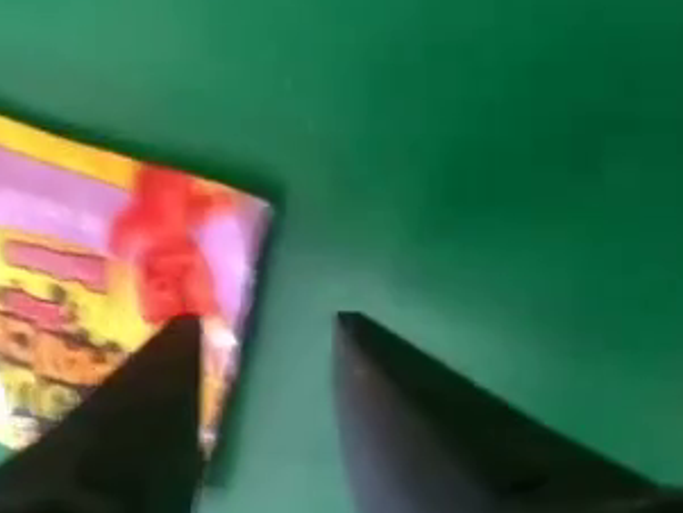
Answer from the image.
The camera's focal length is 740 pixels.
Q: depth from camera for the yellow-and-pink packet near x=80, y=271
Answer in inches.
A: 5.7 inches.
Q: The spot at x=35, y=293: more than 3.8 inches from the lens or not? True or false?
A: True.
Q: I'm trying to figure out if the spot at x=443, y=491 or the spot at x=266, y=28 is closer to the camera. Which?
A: The spot at x=443, y=491.
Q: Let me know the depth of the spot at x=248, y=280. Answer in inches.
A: 5.2 inches.
